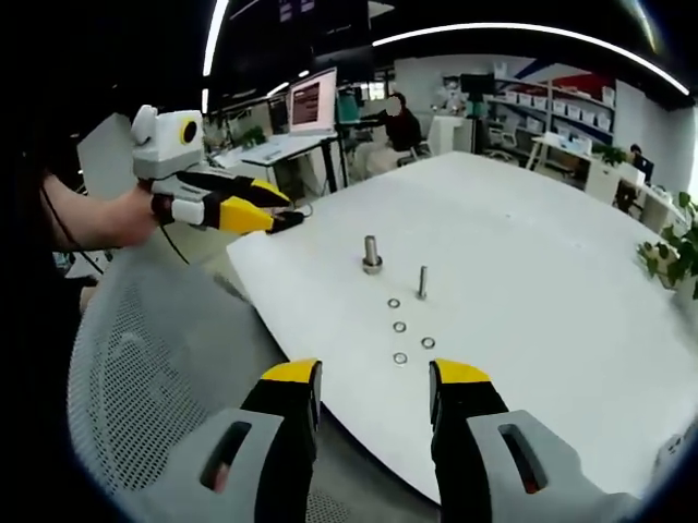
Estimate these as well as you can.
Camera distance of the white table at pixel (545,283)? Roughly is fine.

13 inches

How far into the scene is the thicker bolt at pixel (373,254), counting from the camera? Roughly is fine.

15 inches

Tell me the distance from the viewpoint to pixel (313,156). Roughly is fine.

78 inches

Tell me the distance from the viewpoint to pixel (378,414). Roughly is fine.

8 inches

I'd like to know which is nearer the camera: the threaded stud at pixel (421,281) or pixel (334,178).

the threaded stud at pixel (421,281)

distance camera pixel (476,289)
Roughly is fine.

13 inches

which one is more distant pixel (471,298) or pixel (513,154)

pixel (513,154)

